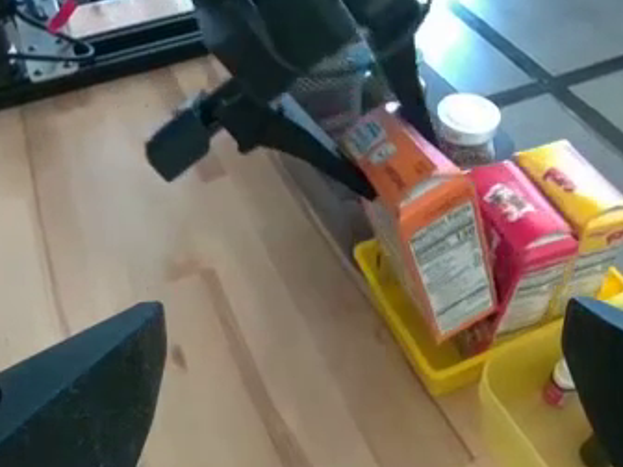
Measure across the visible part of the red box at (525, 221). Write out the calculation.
True size ~ 9.6 cm
Endpoints: (518, 167), (539, 322)
Size in pixels = sqrt((539 - 518)**2 + (322 - 167)**2) = 156 px
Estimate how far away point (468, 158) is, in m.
0.430
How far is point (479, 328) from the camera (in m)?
0.383
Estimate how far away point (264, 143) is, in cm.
28.5
